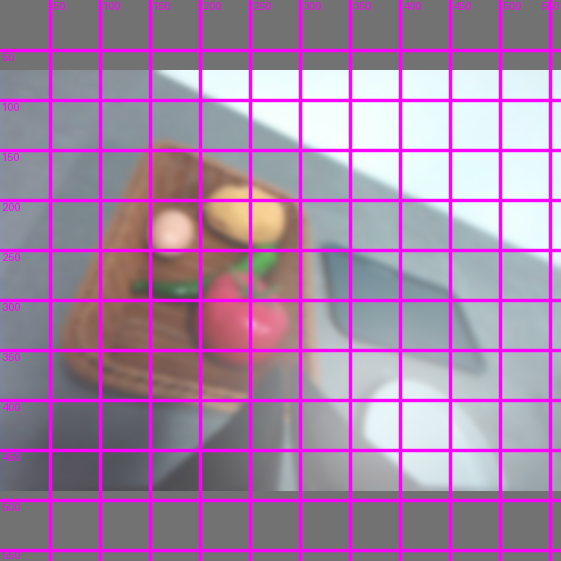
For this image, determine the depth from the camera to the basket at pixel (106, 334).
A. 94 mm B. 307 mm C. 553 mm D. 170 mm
B.
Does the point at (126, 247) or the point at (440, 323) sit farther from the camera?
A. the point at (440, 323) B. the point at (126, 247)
A.
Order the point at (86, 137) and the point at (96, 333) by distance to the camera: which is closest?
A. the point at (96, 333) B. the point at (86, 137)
A.
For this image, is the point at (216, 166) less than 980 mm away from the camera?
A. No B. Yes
B.
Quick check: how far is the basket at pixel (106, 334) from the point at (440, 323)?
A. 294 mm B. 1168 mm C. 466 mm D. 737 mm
C.
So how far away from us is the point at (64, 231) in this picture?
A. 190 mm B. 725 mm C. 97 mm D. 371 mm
D.
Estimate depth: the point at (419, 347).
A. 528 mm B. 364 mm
A.
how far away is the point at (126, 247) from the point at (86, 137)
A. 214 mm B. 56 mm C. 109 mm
A.
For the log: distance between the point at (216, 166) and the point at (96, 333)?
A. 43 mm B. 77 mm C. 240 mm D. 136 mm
C.
